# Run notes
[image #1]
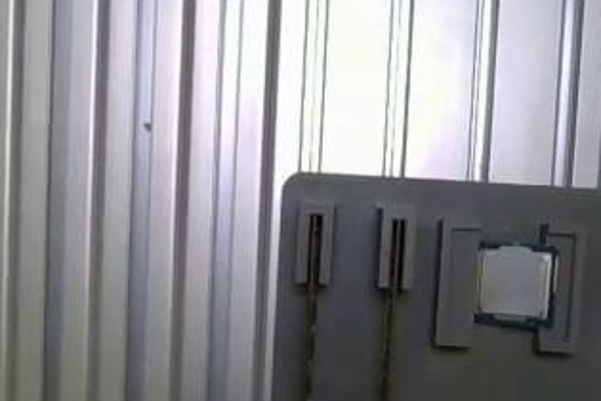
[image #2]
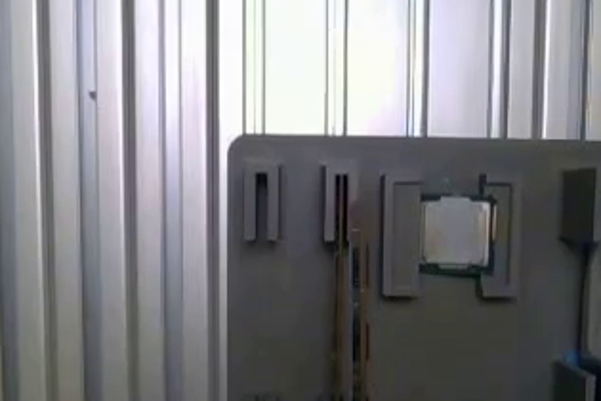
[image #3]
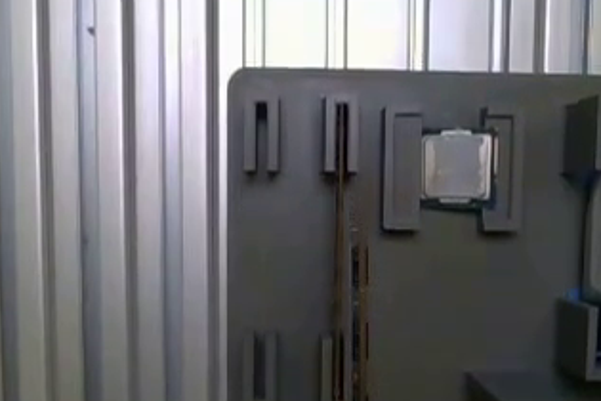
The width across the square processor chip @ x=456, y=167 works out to 1.2 inches.
